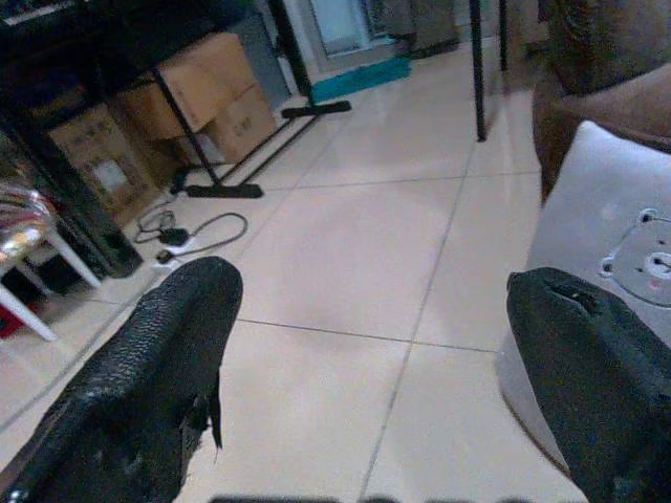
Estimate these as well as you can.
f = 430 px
the spot at pixel column 281, row 436-to-spot at pixel column 66, row 327 depth gap	43.1 cm
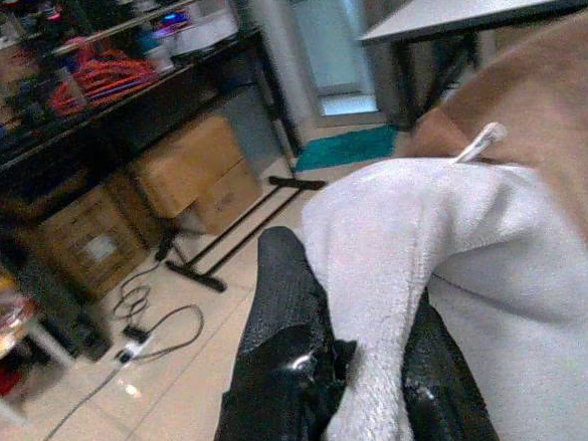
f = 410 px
the spot at pixel column 478, row 221-to-spot at pixel column 208, row 331 depth gap	119.7 cm
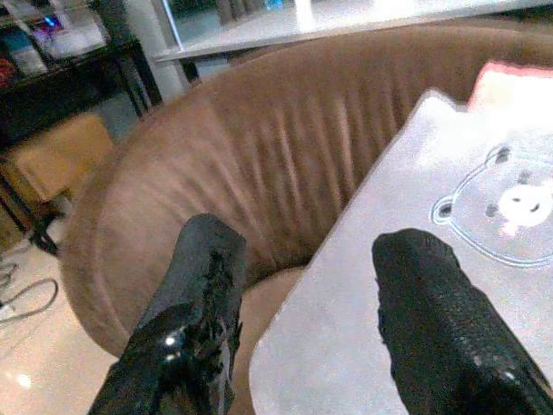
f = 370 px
the spot at pixel column 212, row 410-to-spot at pixel column 426, row 23 depth gap	52.7 cm
